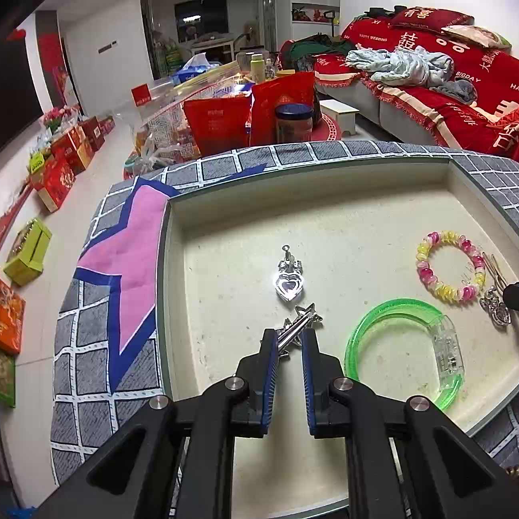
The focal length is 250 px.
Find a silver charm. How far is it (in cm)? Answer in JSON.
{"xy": [288, 280], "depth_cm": 15.7}
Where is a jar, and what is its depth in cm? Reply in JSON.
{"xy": [295, 116], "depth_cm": 48.4}
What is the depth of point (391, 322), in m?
0.142
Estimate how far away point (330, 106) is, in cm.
132.4
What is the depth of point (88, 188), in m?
1.280
